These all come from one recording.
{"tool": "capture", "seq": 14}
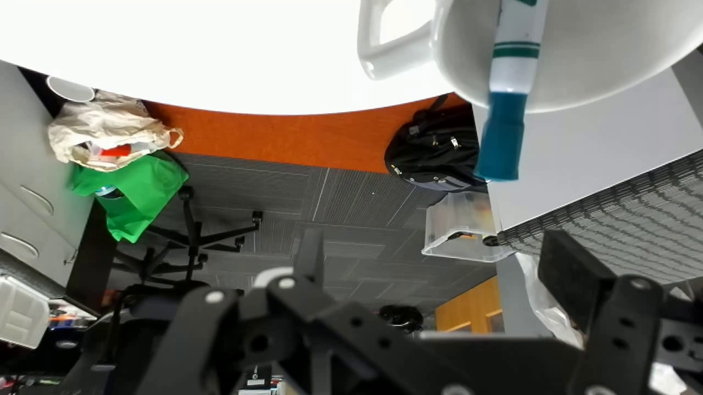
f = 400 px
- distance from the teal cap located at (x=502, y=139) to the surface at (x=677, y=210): 90.4 cm
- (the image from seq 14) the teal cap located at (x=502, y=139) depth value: 15.5 cm
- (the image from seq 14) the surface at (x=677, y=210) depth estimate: 82.6 cm
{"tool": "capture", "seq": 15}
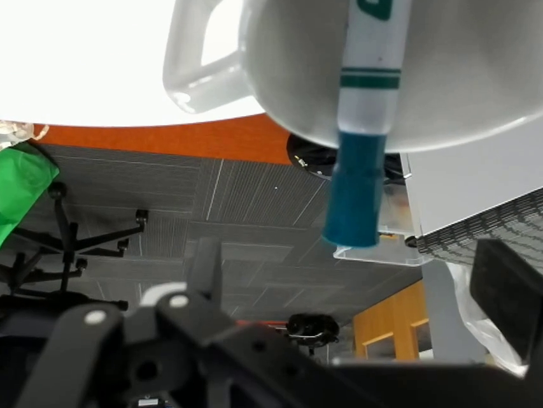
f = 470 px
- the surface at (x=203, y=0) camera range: 14.9 cm
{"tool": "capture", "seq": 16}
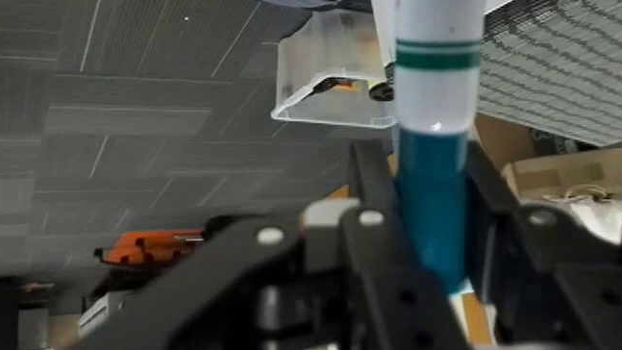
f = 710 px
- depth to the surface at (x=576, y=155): 202.7 cm
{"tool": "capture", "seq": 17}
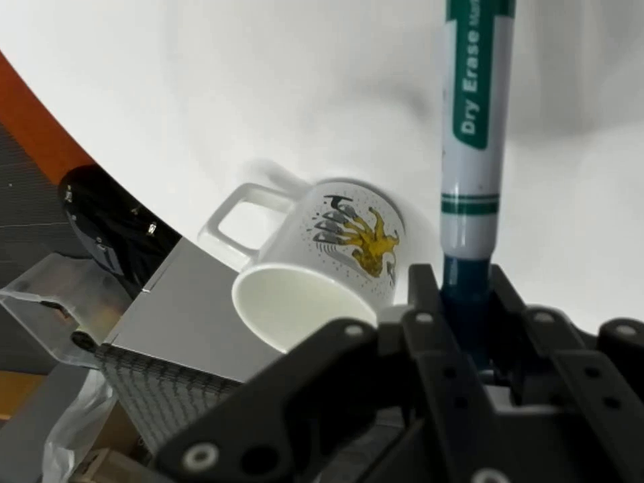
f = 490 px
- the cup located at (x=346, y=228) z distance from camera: 29.4 cm
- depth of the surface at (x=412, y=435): 8.8 cm
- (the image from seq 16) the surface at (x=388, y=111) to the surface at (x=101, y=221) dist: 268.2 cm
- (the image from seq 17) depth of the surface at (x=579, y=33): 22.4 cm
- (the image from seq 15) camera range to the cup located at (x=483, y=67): 13.3 cm
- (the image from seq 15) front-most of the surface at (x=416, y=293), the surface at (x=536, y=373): the surface at (x=536, y=373)
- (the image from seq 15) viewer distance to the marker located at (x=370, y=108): 12.8 cm
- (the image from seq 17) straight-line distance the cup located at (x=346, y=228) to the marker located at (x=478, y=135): 17.5 cm
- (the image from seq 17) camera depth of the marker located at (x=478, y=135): 12.2 cm
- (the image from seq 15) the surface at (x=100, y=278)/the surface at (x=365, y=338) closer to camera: the surface at (x=100, y=278)
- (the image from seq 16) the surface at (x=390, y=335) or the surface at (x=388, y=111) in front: the surface at (x=390, y=335)
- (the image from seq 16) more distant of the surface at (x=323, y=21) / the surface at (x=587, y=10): the surface at (x=323, y=21)
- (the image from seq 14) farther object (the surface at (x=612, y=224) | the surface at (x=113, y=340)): the surface at (x=113, y=340)
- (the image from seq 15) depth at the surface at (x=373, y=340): 408.7 cm
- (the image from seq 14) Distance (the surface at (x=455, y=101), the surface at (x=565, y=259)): 133.9 cm
